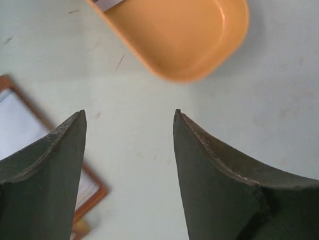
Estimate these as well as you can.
Is the tray @ [231, 22] less than 7.2 centimetres away from the gripper tips or not?
=> no
